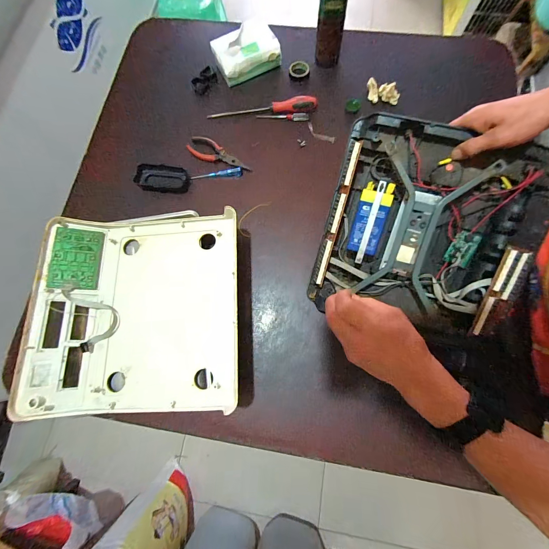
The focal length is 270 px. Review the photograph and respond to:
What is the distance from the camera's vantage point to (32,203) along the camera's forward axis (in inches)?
47.71

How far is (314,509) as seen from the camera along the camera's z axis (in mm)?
1113

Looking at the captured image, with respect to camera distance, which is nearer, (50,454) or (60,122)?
(60,122)

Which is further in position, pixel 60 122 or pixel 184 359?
pixel 60 122

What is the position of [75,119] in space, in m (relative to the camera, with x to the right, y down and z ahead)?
(-0.873, -0.685, 1.221)

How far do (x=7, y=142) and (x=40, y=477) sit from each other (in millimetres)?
1344

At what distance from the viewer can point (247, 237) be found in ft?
1.83

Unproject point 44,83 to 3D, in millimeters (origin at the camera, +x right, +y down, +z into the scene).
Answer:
(-905, -753, 1092)

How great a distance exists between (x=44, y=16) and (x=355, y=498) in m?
2.26

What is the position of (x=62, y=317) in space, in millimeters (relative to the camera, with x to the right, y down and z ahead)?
(-374, 75, 494)

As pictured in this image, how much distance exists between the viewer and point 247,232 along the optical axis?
22.09 inches

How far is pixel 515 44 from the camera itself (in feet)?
4.33

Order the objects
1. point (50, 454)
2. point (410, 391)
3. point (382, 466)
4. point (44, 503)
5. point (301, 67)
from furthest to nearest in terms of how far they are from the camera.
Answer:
point (50, 454) > point (44, 503) > point (301, 67) > point (382, 466) > point (410, 391)

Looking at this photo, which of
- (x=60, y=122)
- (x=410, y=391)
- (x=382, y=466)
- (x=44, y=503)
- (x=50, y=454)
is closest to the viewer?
(x=410, y=391)

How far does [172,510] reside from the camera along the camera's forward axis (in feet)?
3.35

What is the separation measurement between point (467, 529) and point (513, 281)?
47.84 inches

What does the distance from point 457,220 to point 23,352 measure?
731 mm

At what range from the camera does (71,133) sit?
1.25 metres

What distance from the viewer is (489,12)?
128.3cm

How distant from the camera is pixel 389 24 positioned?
5.937ft

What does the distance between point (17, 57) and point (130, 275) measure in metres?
1.22

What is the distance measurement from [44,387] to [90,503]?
1128 millimetres
